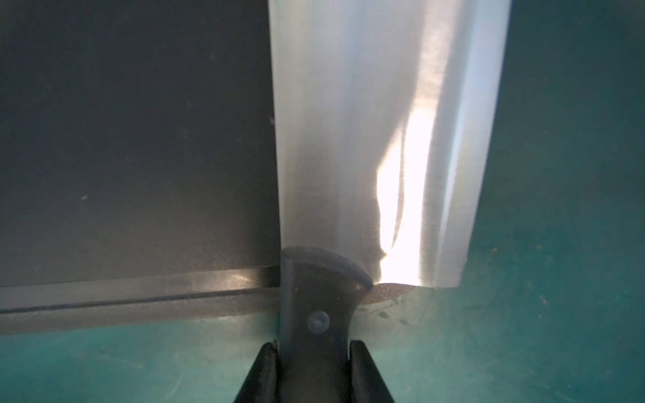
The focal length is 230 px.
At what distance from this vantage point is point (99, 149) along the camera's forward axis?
8.1 cm

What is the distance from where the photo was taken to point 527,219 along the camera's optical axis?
97 millimetres

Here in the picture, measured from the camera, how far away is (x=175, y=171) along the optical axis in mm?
84

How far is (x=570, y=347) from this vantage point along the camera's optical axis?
11.4 centimetres

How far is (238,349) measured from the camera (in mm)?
102

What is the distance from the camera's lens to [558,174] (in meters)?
0.093

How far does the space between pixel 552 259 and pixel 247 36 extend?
0.495 ft

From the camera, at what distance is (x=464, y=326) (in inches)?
4.24

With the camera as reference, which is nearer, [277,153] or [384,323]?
[277,153]

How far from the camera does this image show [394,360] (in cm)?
11.0

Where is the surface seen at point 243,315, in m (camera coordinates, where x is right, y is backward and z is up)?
(-0.032, -0.096, -0.040)

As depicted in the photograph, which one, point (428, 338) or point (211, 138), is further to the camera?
point (428, 338)

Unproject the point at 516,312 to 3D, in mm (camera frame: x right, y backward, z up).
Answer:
(94, -107, -43)

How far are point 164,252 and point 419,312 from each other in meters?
0.113

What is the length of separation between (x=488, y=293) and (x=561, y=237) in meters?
0.038

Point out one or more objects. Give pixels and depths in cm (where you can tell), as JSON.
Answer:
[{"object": "flat black rectangular cutting board", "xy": [122, 140], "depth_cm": 8.0}, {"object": "green counter", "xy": [558, 210], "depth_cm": 9.6}, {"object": "broad silver-grey cleaver knife", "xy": [367, 140]}]

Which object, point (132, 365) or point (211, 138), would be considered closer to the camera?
point (211, 138)

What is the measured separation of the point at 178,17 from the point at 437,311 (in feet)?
0.478
